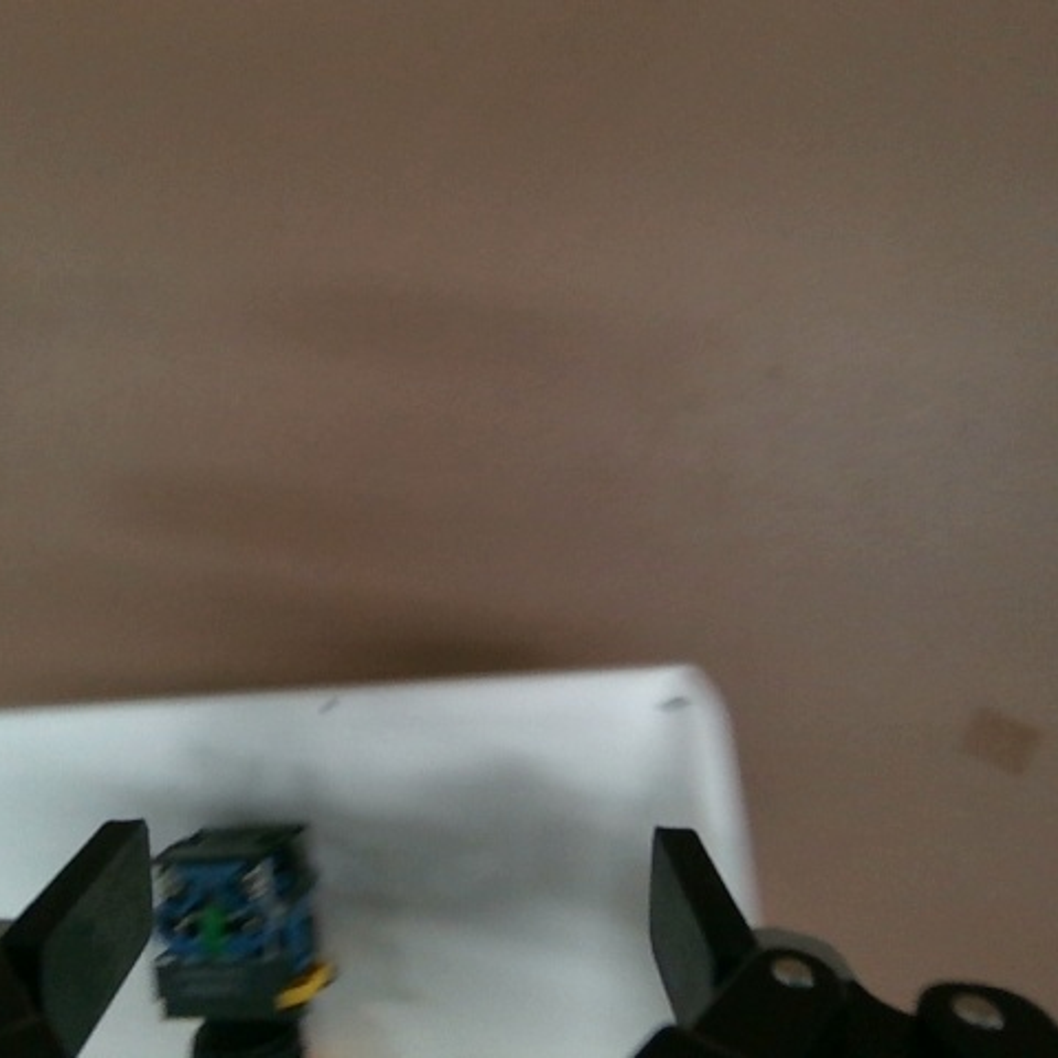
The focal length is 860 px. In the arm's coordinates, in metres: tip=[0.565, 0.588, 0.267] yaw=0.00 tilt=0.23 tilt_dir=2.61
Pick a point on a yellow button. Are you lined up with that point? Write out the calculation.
Yellow button: at (236, 913)
Spot straight below the gripper: (467, 758)
Offset right in the picture ≈ -0.059 m
Offset up in the picture ≈ -0.039 m
Picture right, in the arm's axes = (cos(yaw), sin(yaw)) = (cos(0.00), sin(0.00)) = (1.000, 0.000)
Picture up, in the arm's axes = (-sin(yaw), cos(yaw)) = (0.000, 1.000)
Move = offset right × picture right + offset up × picture up = -0.059 × (1.000, 0.000) + (-0.039) × (0.000, 1.000) = (-0.059, -0.039) m
New position = tip + move = (0.565, 0.588) + (-0.059, -0.039) = (0.506, 0.549) m
Distance to move = √((-0.059)² + (-0.039)²) = 0.071 m
Lined up (within 0.02 m)? 0.071 ≥ 0.02, so no
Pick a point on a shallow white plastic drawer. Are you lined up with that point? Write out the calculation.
Shallow white plastic drawer: at (505, 814)
Spot straight below the gripper: (467, 758)
Offset right in the picture ≈ 0.009 m
Offset up in the picture ≈ -0.016 m
Picture right, in the arm's axes = (cos(yaw), sin(yaw)) = (cos(0.00), sin(0.00)) = (1.000, 0.000)
Picture up, in the arm's axes = (-sin(yaw), cos(yaw)) = (0.000, 1.000)
Move = offset right × picture right + offset up × picture up = 0.009 × (1.000, 0.000) + (-0.016) × (0.000, 1.000) = (0.009, -0.016) m
New position = tip + move = (0.565, 0.588) + (0.009, -0.016) = (0.574, 0.572) m
Distance to move = √(0.009² + (-0.016)²) = 0.018 m
Lined up (within 0.02 m)? 0.018 < 0.02, so yes
